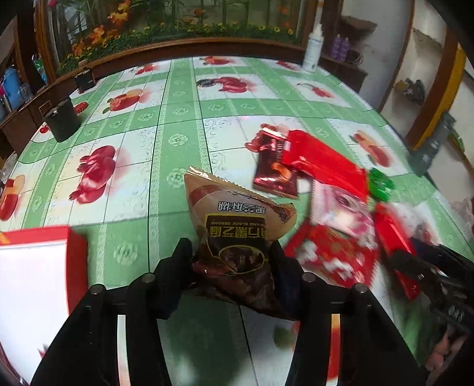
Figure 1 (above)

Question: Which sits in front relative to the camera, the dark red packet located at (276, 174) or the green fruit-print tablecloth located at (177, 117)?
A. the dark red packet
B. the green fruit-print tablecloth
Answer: A. the dark red packet

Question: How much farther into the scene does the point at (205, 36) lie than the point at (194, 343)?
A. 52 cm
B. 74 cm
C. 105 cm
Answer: B. 74 cm

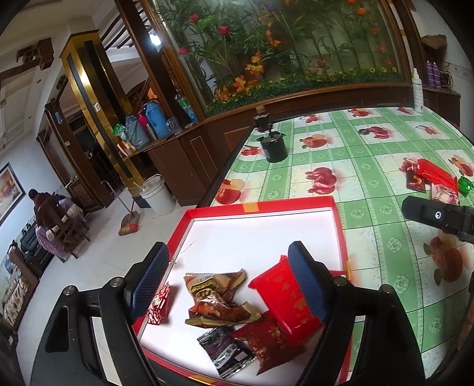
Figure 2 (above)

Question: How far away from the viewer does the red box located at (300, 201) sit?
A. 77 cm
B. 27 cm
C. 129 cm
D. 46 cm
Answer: B. 27 cm

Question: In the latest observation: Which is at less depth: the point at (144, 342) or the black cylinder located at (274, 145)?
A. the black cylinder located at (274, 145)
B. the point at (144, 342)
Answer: B. the point at (144, 342)

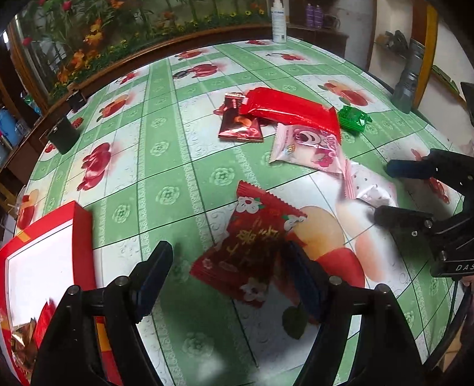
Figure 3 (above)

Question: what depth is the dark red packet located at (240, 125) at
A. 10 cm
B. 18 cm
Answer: B. 18 cm

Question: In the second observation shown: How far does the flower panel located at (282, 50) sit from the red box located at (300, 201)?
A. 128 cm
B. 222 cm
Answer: A. 128 cm

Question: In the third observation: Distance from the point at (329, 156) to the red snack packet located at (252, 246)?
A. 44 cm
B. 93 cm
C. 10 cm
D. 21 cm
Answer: C. 10 cm

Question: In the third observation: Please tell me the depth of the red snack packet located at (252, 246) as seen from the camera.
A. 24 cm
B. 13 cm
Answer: B. 13 cm

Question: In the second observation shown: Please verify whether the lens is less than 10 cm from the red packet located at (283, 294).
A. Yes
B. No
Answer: B. No

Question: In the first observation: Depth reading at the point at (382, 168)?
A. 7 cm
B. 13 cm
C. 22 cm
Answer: C. 22 cm

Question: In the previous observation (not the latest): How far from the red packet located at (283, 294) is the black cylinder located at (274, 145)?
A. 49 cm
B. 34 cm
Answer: B. 34 cm

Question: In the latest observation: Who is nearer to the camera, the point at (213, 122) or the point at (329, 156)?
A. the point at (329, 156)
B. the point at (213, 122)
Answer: A. the point at (329, 156)

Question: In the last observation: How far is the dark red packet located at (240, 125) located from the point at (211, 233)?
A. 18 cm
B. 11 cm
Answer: B. 11 cm

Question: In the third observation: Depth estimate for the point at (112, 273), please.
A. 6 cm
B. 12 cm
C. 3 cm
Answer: B. 12 cm

